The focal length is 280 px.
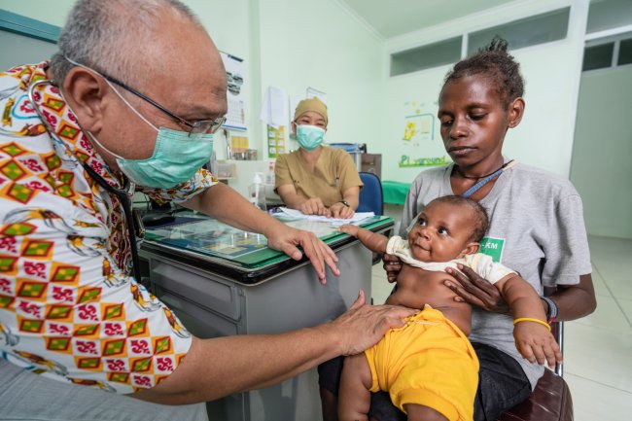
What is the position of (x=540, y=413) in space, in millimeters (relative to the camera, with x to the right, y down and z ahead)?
(593, 538, 746)

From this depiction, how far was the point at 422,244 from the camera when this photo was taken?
3.13 feet

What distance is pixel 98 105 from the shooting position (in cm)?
61

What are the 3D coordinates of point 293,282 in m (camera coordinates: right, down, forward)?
(-0.08, 0.24, 0.95)

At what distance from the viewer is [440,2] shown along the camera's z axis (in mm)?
3947

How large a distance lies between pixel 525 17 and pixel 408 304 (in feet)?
16.7

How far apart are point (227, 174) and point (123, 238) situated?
152 cm

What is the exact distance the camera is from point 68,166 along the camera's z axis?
22.2 inches

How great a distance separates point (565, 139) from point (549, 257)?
4.26m

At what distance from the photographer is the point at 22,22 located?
1220mm

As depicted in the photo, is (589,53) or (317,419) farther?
(589,53)

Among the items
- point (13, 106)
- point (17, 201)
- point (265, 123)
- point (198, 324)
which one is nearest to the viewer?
point (17, 201)

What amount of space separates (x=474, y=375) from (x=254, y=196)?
2.00 m

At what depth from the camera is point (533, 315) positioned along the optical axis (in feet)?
2.31

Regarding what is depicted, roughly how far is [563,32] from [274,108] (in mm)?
4129

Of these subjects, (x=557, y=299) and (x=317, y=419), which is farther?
(x=317, y=419)

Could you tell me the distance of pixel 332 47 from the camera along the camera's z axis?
3900mm

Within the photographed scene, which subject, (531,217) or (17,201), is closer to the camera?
(17,201)

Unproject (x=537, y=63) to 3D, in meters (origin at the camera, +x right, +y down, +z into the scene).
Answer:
(3.15, -2.09, 4.01)

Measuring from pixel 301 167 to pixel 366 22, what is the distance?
3.61 meters

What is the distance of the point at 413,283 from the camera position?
977mm

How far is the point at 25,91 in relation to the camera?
21.8 inches

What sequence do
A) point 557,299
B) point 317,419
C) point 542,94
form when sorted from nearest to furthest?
1. point 557,299
2. point 317,419
3. point 542,94
